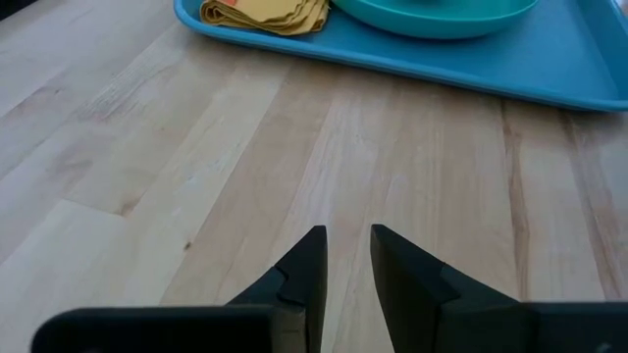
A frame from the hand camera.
Robot, is the tray near x=552, y=63 under 500 mm from your finger tips? (yes/no) yes
